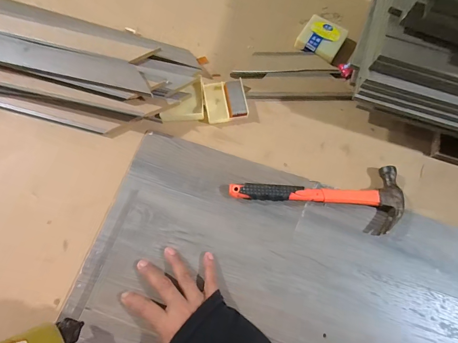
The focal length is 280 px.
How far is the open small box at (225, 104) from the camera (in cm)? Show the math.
Opposite edges: (204, 104), (246, 99)
True size: about 7.1 cm
Apparent size = sqrt((246 - 204)^2 + (104 - 99)^2) = 42 px
Depth = focal length * true size / apparent size = 280 * 7.1 / 42 = 47.3 cm
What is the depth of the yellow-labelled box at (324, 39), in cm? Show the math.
Opposite edges: (301, 30), (340, 48)
True size: about 7.7 cm
Apparent size = sqrt((340 - 301)^2 + (48 - 30)^2) = 43 px
Depth = focal length * true size / apparent size = 280 * 7.7 / 43 = 50.1 cm
